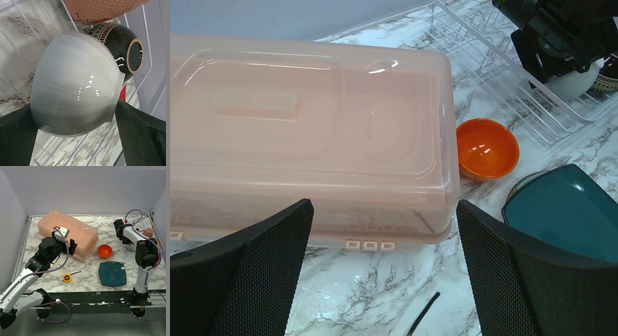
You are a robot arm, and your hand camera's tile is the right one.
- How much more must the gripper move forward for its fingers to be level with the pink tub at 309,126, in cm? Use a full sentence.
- The forward distance from the fingertips along the gripper's axis to the pink tub at 309,126 is 12.3 cm.
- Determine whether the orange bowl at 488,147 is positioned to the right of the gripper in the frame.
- yes
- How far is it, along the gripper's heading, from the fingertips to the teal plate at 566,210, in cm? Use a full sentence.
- Counting only the direction the gripper points, the teal plate at 566,210 is ahead of the jaw tips by 14.5 cm.
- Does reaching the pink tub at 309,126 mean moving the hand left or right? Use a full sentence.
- In the photo, the pink tub at 309,126 is found to the left of the gripper.
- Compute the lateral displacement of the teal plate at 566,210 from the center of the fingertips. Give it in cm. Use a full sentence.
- I need to move sideways to line up with the teal plate at 566,210, and the move is 27.4 cm to the right.
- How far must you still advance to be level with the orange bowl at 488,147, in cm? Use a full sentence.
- To be level with the orange bowl at 488,147, the gripper must still advance 25.7 cm.
